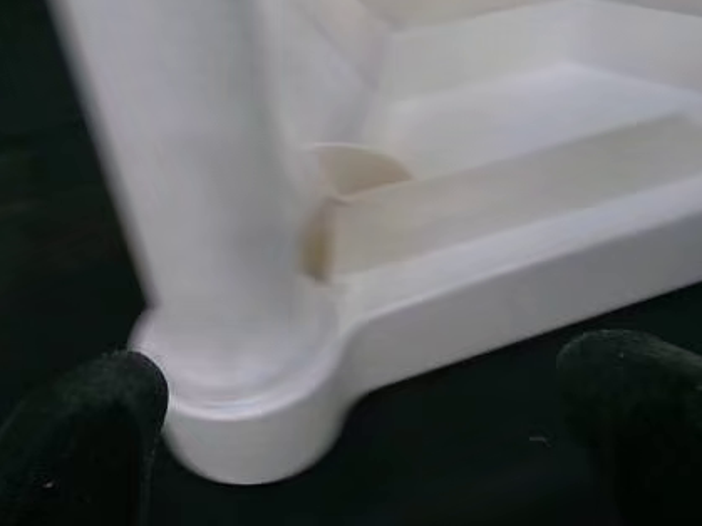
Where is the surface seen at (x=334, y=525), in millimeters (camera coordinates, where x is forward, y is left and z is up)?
(204, 5, -79)

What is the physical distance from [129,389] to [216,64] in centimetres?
6.9

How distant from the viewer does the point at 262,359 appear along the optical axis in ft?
0.57

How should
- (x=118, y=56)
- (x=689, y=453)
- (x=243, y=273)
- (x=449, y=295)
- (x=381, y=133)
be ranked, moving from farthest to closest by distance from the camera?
(x=381, y=133)
(x=449, y=295)
(x=243, y=273)
(x=118, y=56)
(x=689, y=453)

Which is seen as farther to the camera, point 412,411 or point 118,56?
point 412,411

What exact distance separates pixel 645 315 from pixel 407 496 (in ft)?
0.35

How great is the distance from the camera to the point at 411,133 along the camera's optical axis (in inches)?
13.57

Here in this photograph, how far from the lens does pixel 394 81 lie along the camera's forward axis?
37.4 centimetres

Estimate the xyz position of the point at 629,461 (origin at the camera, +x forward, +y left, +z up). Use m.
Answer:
(0.085, -0.034, -0.024)

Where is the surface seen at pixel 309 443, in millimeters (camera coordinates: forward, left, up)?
(201, 12, -53)

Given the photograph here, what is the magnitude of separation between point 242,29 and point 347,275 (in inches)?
4.21

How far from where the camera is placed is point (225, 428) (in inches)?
7.05

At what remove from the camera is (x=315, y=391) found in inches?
7.57

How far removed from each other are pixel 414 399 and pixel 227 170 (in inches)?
4.73

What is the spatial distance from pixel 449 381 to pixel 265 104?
12.7 centimetres

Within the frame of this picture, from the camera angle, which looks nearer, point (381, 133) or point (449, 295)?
point (449, 295)

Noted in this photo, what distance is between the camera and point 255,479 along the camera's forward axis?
19.8 cm

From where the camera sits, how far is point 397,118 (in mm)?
351

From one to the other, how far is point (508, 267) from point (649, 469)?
146 mm

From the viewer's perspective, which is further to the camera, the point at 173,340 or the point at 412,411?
the point at 412,411

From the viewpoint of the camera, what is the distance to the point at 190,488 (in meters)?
0.21

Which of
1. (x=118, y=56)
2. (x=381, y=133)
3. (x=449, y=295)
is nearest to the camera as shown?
(x=118, y=56)

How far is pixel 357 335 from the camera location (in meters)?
0.21
